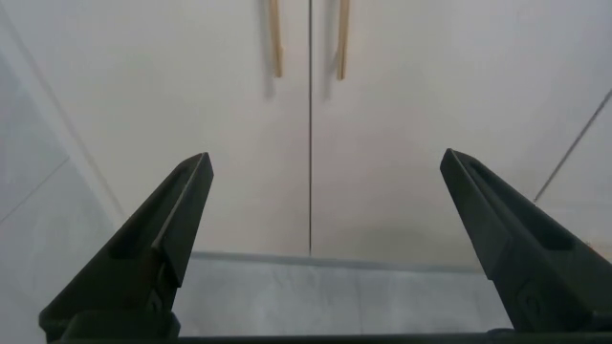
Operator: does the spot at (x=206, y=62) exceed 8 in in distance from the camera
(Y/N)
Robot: Y
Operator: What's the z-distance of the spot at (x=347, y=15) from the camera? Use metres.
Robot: 0.345 m
